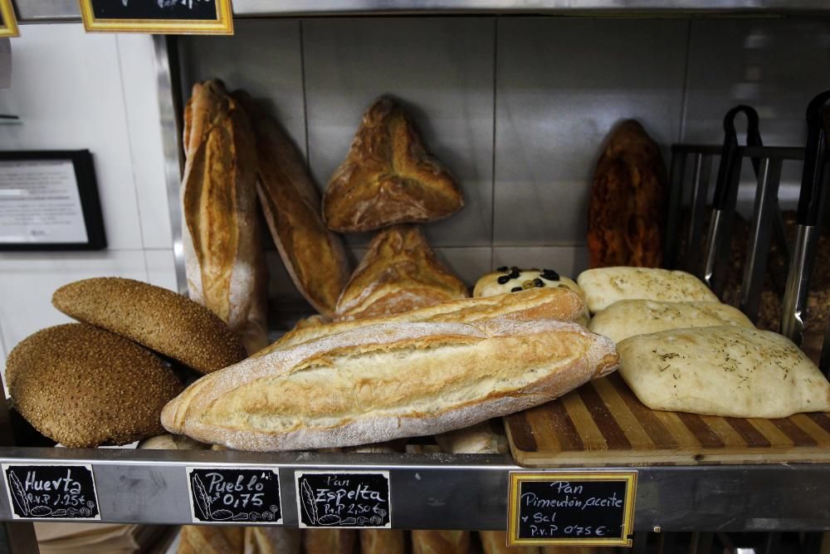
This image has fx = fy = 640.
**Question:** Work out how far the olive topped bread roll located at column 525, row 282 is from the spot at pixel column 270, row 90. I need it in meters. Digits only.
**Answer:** 0.438

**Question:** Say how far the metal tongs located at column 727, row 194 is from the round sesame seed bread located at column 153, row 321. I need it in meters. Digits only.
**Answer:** 0.666

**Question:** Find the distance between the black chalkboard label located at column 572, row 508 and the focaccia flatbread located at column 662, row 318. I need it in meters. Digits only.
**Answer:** 0.249

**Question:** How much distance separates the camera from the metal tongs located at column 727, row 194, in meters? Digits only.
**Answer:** 0.780

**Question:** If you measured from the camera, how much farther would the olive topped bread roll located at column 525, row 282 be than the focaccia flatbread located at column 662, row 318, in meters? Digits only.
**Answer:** 0.100

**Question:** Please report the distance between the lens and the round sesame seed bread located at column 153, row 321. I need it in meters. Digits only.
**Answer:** 0.599

